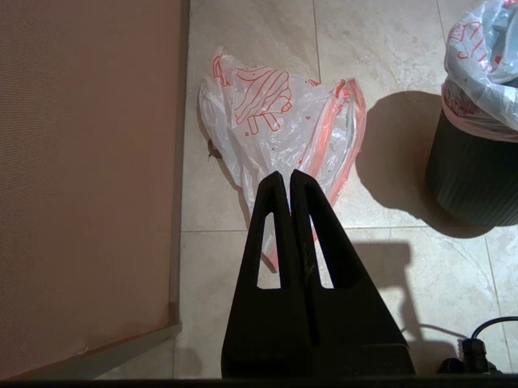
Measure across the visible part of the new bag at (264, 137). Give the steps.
Physical size: about 31.8 cm
Edge pixels: (202, 122), (354, 159)
Size in pixels = sqrt((354 - 202)^2 + (159 - 122)^2) = 156 px
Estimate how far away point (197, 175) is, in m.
0.74
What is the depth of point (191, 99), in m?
0.80
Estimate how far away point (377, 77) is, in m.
0.85
